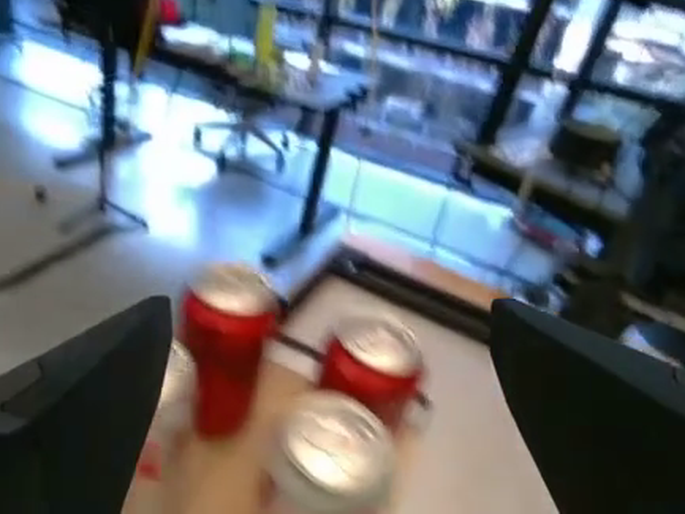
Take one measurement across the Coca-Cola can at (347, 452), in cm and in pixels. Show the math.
Actual size: about 5.5 cm
Edge pixels: (277, 452), (394, 452)
Size in pixels = 394 - 277 = 117 px
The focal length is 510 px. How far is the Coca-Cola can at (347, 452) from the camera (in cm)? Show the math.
Depth = focal length * actual size / size in pixels = 510 * 5.5 / 117 = 24.0 cm
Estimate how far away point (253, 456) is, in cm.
36.5
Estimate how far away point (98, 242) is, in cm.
224.1
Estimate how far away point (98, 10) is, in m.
2.237
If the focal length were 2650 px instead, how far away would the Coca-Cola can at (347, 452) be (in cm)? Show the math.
Depth = focal length * actual size / size in pixels = 2650 * 5.5 / 117 = 124.6 cm
